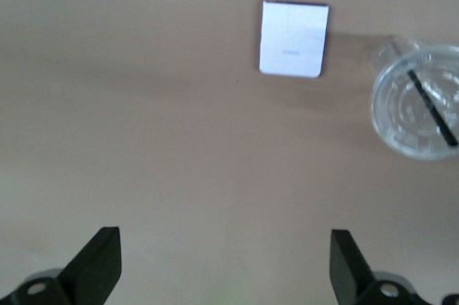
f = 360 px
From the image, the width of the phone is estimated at 77mm.
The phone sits 425mm from the camera.
